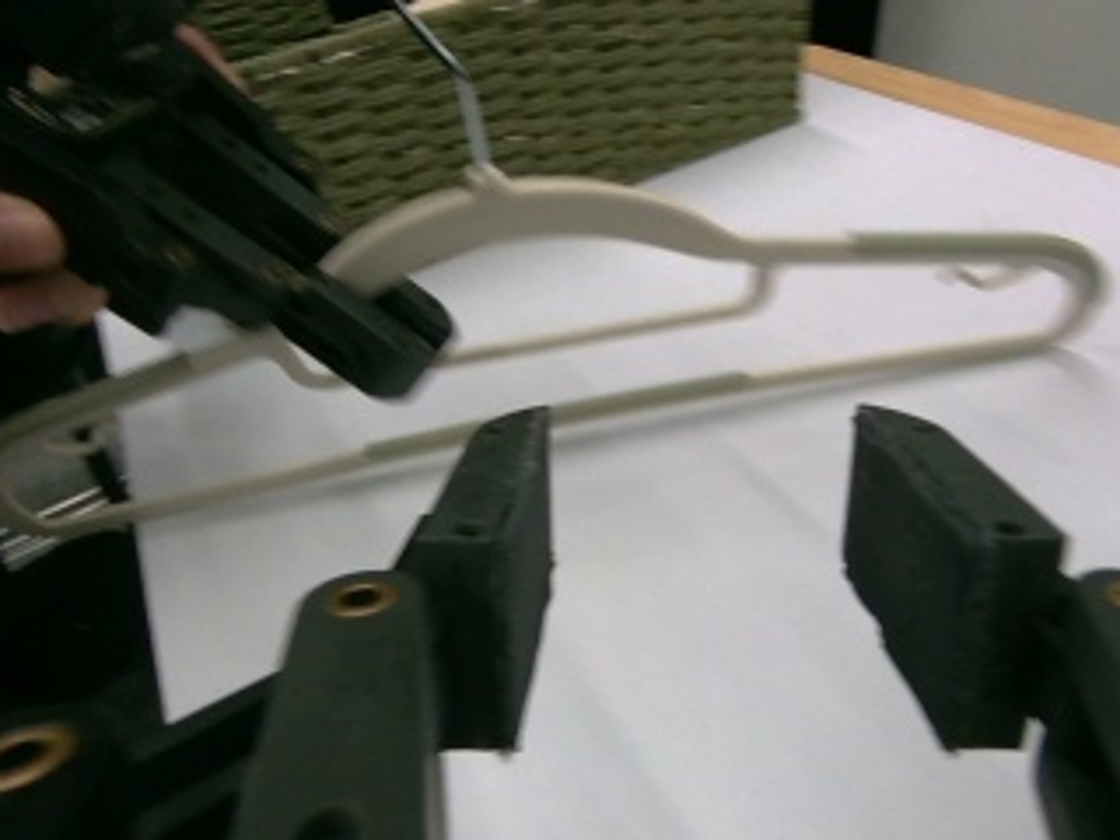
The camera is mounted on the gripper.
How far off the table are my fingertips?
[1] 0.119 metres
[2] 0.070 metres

1

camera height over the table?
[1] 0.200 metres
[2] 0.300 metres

1

